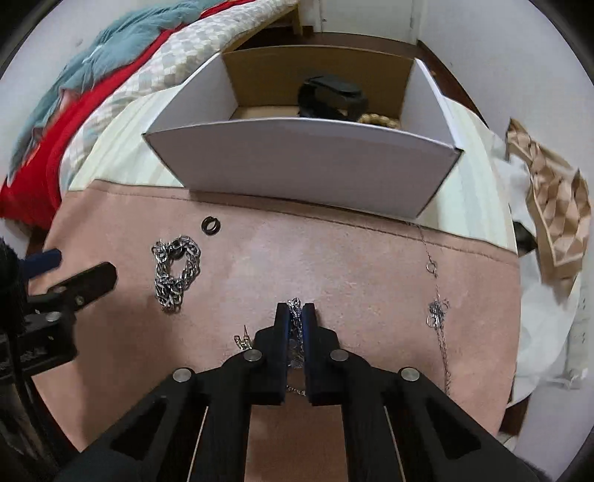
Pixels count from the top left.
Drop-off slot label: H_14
Along the viewing direction, how far away is the spot at [122, 388]? A rough figure will do.
Answer: The camera is 0.12 meters from the spot at [122, 388].
Find which of the spot at [220, 119] and the spot at [380, 433] lies farther from the camera.
Answer: That would be the spot at [220, 119].
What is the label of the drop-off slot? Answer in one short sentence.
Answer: The drop-off slot is labelled H_14.
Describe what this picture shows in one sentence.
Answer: A black gripper reaches over a pinkish-brown mat with silver chains and a small black ring on it, in front of an open white box with a black band and gold beads inside.
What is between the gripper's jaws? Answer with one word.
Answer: Chain
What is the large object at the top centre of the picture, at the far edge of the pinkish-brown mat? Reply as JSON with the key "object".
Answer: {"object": "open white box"}
Find the distance between the spot at [219, 151] and the camera. A rough figure will do.
Answer: Looks like 0.12 meters.
Could you estimate how far the box @ [304, 163] is from the camera? A rough figure will do.
Answer: The depth is 0.12 meters.
